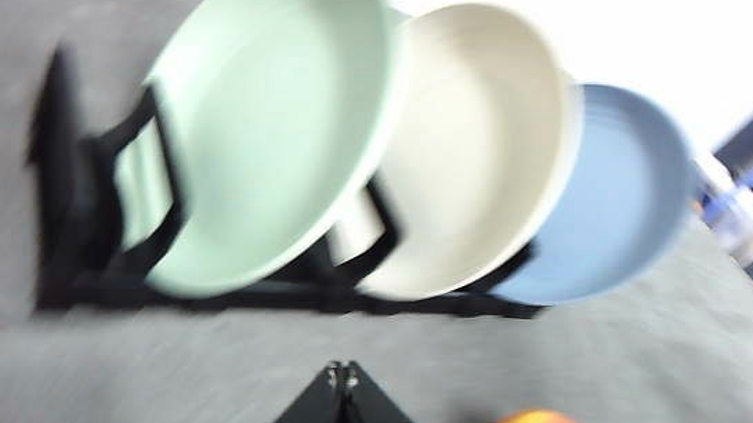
The blue plate at (618, 214) lies to the gripper's right.
